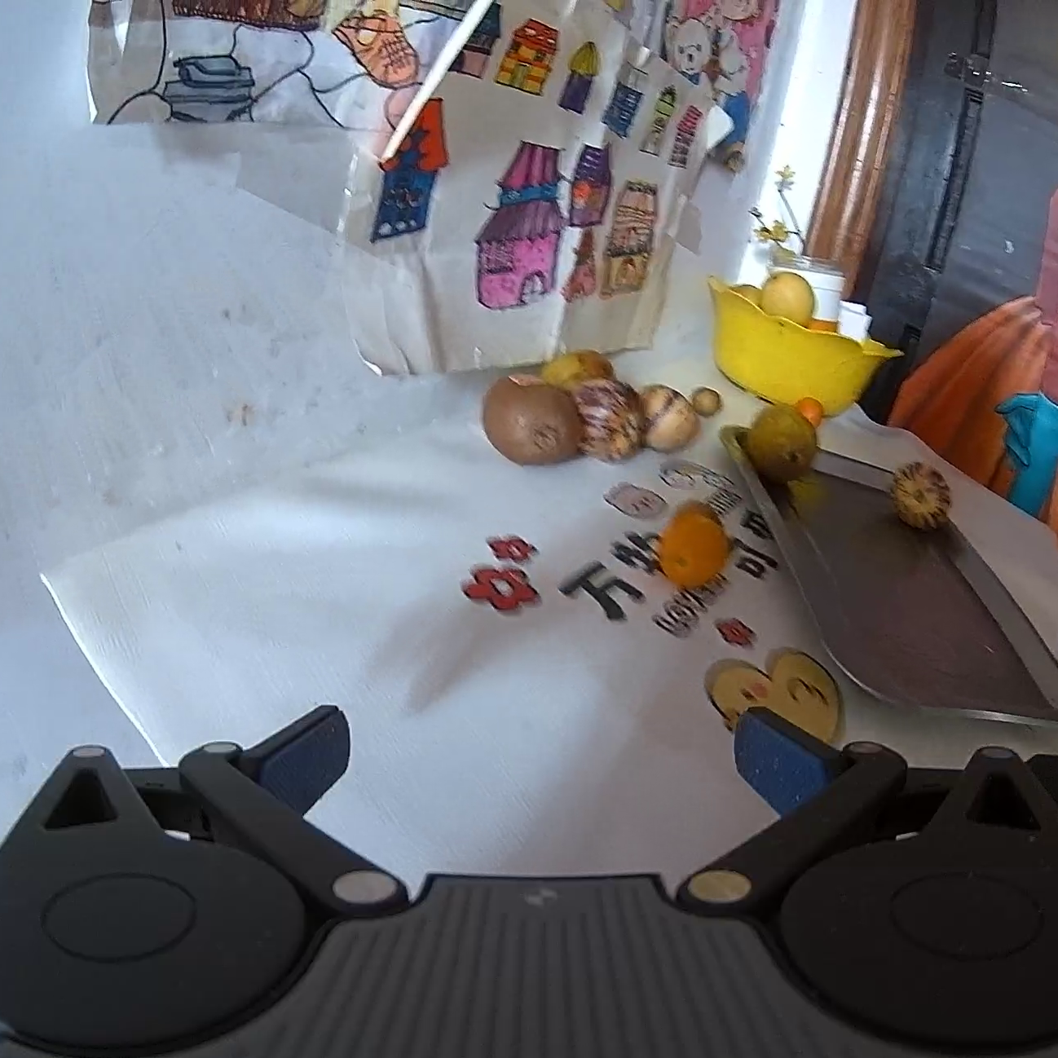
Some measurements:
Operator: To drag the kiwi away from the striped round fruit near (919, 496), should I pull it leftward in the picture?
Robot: yes
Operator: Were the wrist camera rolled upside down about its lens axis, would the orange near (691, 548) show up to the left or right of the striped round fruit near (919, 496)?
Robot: right
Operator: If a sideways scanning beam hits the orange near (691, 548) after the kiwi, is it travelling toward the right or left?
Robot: right
